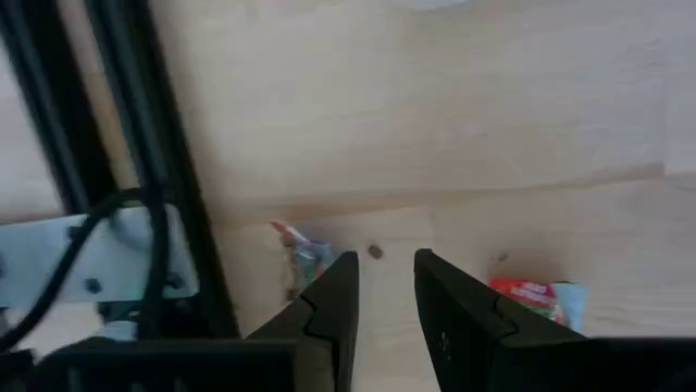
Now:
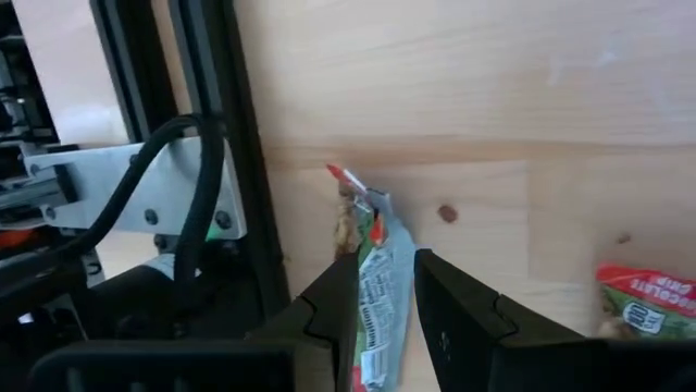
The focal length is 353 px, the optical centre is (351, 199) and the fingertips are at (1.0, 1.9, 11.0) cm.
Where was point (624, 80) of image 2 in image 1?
[487, 146]
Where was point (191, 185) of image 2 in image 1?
[137, 251]
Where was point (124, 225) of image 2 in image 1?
[63, 298]
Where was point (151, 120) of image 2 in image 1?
[91, 194]
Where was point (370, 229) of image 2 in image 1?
[313, 273]
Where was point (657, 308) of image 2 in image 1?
[528, 306]
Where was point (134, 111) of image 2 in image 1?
[70, 185]
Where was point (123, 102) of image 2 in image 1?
[56, 176]
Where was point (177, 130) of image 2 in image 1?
[121, 201]
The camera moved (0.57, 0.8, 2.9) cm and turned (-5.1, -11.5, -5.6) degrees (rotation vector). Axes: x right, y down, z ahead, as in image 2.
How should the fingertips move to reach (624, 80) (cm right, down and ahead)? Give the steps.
Same point in image 1: (487, 146)
Lens distortion: small
With the camera's turn undone = (487, 146) rotated by (5.1, 11.5, 5.6) degrees = (587, 125)
Shift in y = 125 - 80 = 45 px
Pixels from centre = 125 - 199 = -74 px
Depth = (focal length · move down - pixels from centre · move ahead) / shift = (353 · 0.8 - (-74) · 2.9) / 45 = (282.4 - (-214.6)) / 45 = 497 / 45 = 11.0 cm
Right of the camera ≈ 8.7 cm
Down from the camera ≈ -3.8 cm
Offset = (right, down, depth) - fingertips = (8.7, -3.8, 11.0) - (1.0, 1.9, 11.0) = (7.7, -5.7, 0.0) cm
Between the fingers? no
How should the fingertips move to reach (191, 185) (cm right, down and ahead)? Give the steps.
Same point in image 1: (137, 251)
Lens distortion: small
With the camera's turn undone = (137, 251) rotated by (5.1, 11.5, 5.6) degrees = (223, 200)
Shift in x = 223 - 191 = 32 px
Pixels from centre = 223 - 351 = -128 px
Depth = (focal length · move right - pixels from centre · move ahead) / shift = (353 · 0.57 - (-128) · 2.9) / 32 = (201.21 - (-371.2)) / 32 = 572.41 / 32 = 17.9 cm
Right of the camera = (x - centre x) · depth / focal length = (191 - 351) · 17.9 / 353 = -8.1 cm
Down from the camera = (y - centre y) · depth / focal length = (185 - 199) · 17.9 / 353 = -0.7 cm
Offset = (right, down, depth) - fingertips = (-8.1, -0.7, 17.9) - (1.0, 1.9, 11.0) = (-9.1, -2.6, 6.9) cm
Between the fingers? no
